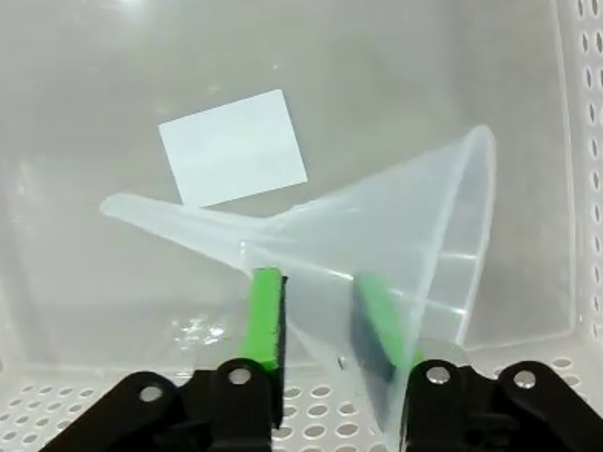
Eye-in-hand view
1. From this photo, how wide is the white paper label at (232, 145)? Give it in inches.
~1.4in
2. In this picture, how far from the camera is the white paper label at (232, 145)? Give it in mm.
~212mm
